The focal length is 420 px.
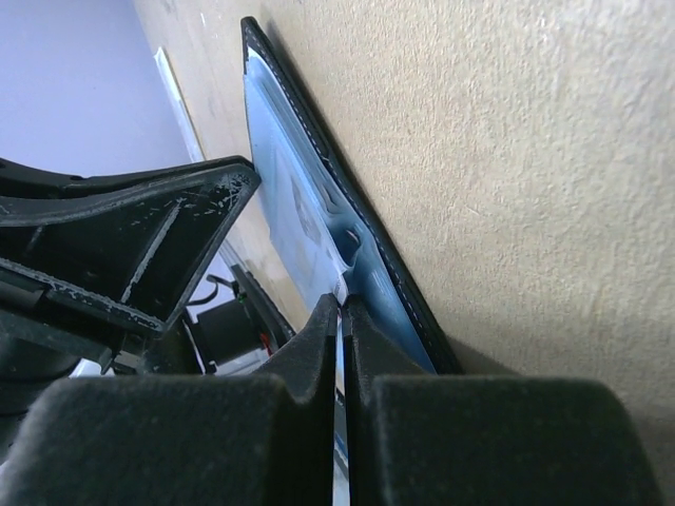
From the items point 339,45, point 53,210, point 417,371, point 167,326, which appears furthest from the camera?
point 167,326

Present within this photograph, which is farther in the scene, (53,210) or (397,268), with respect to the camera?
(53,210)

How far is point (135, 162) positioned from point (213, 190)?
21.03 inches

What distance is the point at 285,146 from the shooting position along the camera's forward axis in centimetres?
13.7

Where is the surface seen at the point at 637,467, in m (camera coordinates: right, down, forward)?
(0.021, 0.015, 0.030)

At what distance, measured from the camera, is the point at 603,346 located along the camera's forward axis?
0.064 meters

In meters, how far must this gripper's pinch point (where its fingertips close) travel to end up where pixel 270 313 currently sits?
0.272

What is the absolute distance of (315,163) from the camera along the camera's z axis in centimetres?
12.9

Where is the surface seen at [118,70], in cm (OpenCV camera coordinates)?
(-32.3, -27.0, 58.6)

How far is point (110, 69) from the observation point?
1.907 feet

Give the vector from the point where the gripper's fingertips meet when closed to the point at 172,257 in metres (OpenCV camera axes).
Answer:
(-0.076, -0.016, 0.036)

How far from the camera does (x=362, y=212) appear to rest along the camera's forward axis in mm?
119

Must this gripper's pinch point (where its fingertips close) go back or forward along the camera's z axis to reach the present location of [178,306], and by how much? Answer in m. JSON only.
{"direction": "forward", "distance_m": 0.039}

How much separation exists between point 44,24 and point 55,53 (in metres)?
0.033

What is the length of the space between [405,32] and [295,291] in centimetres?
21.3

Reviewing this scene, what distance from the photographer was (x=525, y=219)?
0.226ft

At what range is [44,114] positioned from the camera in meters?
0.568

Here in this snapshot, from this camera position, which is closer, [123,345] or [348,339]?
[348,339]

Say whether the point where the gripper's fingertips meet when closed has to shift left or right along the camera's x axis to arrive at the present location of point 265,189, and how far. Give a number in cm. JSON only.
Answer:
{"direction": "left", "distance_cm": 3.4}

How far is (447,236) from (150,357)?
379 mm

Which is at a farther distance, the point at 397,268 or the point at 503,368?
the point at 397,268

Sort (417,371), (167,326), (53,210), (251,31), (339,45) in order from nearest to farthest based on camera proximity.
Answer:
(417,371), (339,45), (251,31), (53,210), (167,326)

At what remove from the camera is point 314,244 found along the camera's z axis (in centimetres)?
15.0

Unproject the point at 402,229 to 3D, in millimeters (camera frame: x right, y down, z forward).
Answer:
(15, -8, 109)

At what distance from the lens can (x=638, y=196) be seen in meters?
0.051

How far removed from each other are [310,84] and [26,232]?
0.414ft

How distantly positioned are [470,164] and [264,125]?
9.5cm
